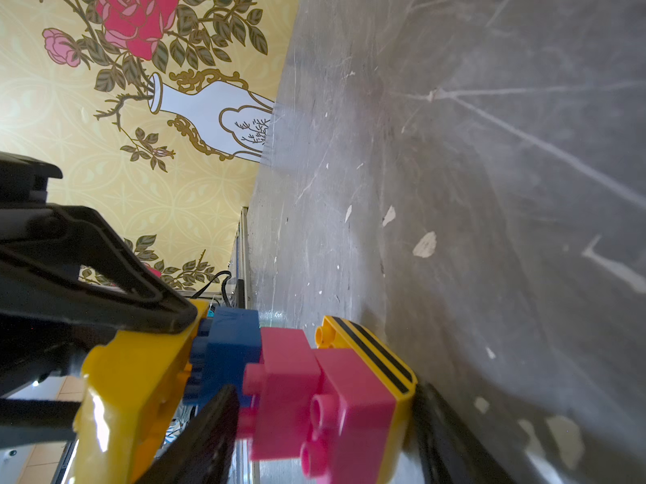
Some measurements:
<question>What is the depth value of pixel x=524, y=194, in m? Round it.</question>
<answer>0.08 m.</answer>
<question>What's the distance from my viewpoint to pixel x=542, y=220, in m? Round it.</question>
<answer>0.07 m.</answer>
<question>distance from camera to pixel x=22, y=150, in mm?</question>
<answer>522 mm.</answer>
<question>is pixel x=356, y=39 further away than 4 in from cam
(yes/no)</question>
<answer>Yes.</answer>
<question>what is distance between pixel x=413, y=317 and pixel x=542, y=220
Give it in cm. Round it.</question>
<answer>6 cm.</answer>
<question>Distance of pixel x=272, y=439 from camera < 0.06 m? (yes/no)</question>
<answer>No.</answer>
